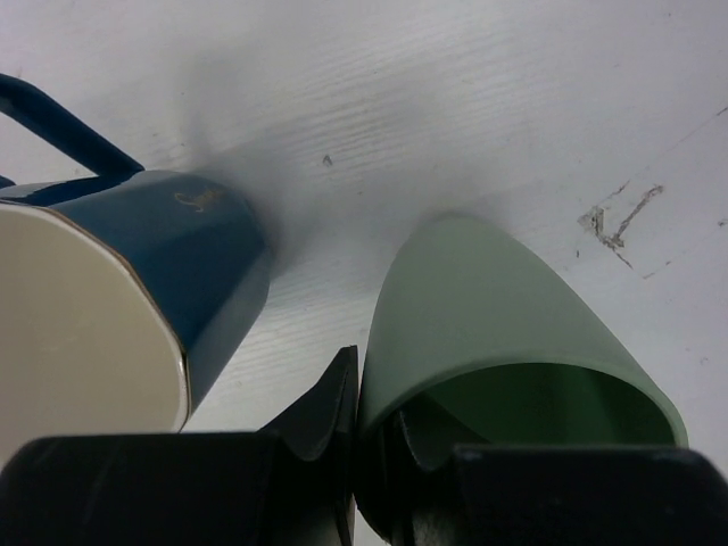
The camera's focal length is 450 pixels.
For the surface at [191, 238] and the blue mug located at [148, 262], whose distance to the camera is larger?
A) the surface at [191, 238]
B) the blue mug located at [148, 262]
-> A
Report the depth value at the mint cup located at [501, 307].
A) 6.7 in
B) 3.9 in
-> B
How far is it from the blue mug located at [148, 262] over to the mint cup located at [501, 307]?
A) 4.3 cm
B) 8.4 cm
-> B
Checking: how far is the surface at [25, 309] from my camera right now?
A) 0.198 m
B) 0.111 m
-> B
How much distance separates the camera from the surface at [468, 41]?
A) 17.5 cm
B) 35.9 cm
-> A
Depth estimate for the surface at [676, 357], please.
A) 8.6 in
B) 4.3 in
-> A
